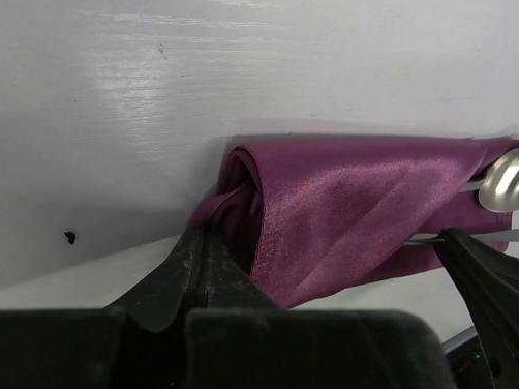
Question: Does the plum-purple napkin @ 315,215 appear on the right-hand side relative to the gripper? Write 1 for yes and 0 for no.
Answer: 1

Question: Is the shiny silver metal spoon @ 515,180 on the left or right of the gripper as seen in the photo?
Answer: right

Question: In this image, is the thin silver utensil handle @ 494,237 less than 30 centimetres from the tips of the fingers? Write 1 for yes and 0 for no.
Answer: 1

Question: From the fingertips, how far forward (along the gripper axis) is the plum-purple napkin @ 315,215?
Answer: around 1.0 centimetres

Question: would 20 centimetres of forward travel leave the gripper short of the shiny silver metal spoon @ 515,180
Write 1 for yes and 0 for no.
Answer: 0

